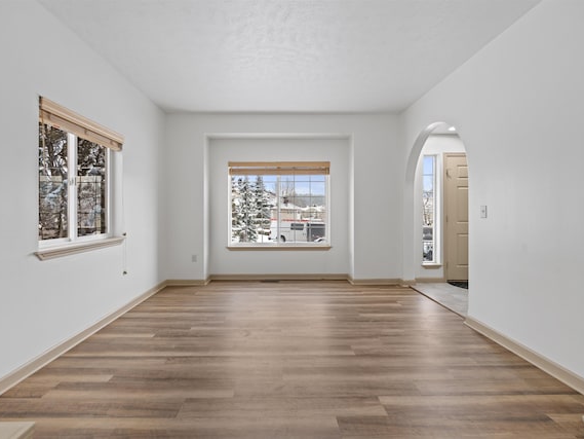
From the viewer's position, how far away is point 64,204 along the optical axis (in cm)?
306

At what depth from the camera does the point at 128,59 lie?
355 centimetres

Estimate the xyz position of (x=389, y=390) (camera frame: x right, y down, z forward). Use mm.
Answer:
(625, 1096, 2286)

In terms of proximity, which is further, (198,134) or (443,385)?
(198,134)

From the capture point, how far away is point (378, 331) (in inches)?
135

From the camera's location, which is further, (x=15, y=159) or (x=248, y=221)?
(x=248, y=221)

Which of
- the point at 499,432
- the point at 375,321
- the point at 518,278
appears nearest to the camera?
the point at 499,432

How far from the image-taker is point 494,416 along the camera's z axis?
6.62ft

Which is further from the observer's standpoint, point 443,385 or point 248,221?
point 248,221

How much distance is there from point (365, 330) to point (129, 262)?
2855mm

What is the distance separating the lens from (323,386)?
233 cm

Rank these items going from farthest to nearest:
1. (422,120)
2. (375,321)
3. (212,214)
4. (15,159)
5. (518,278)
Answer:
1. (212,214)
2. (422,120)
3. (375,321)
4. (518,278)
5. (15,159)

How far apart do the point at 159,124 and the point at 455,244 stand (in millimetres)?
5162

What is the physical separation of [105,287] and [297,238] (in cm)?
344

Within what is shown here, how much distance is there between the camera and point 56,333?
278 cm

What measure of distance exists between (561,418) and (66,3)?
4.25 meters

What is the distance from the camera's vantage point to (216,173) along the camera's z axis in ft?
19.9

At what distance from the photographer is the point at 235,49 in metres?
3.33

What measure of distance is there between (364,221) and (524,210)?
9.67ft

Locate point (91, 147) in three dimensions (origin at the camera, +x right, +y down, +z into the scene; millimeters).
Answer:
(-2049, -735, 3539)

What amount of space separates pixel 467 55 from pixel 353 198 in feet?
8.64

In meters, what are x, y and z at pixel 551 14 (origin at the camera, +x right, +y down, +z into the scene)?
(1.85, -1.46, 2.58)

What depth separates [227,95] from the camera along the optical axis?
462cm
